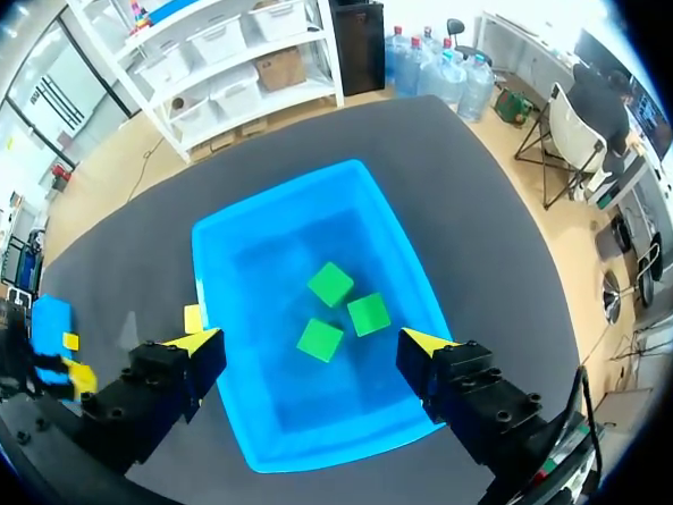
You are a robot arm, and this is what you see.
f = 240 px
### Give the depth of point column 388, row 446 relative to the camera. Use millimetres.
about 123 mm

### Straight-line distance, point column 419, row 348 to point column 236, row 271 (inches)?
about 8.4 in

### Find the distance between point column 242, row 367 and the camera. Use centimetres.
about 18.4 cm

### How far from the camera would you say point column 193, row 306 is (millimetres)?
about 214 mm

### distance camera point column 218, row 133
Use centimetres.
about 126.8 cm

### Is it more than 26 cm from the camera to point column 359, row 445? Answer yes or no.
no

